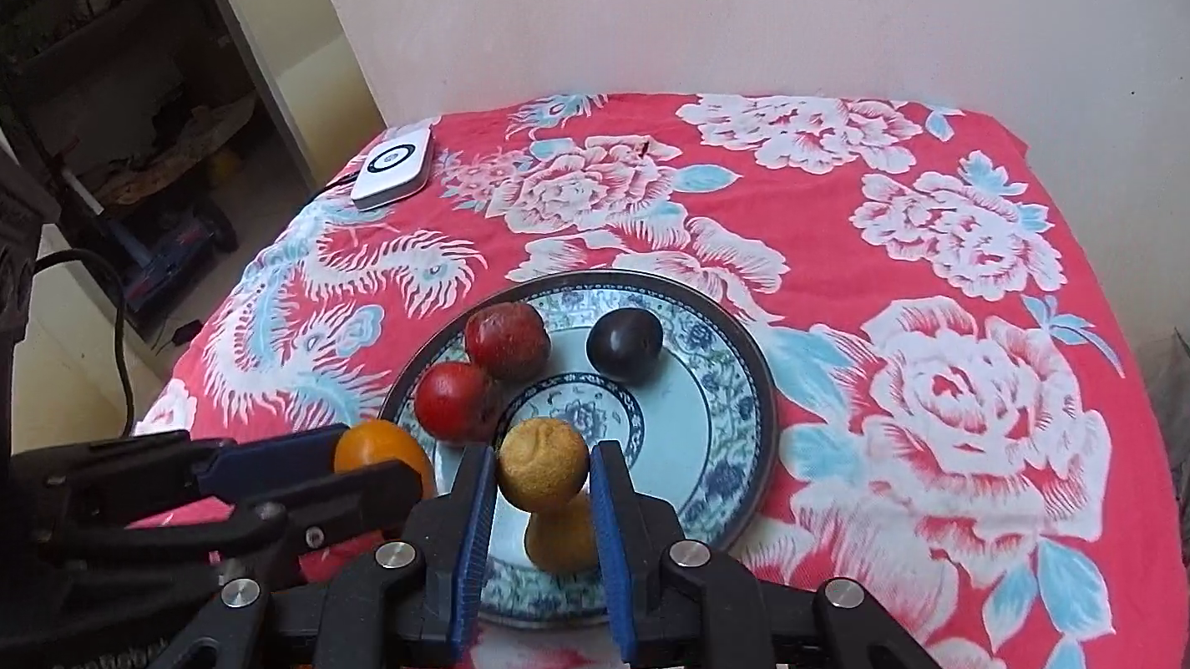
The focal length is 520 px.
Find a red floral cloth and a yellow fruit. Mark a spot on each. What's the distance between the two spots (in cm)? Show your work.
Red floral cloth: pixel (973, 458), depth ≈ 12.8 cm
Yellow fruit: pixel (542, 455), depth ≈ 11.6 cm
Difference in the image plane ≈ 15.0 cm
Depth difference = 12.8 - 11.6 = 1.2 cm
Total distance = sqrt(difference in the image plane^2 + depth difference^2) = sqrt(15.0^2 + 1.2^2) = 15.0 cm
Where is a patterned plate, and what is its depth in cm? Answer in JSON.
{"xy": [695, 433], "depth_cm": 16.9}
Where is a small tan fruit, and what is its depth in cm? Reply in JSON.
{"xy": [560, 538], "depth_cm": 13.5}
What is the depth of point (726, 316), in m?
0.186
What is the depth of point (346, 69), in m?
1.402
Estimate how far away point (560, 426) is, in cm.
12.2
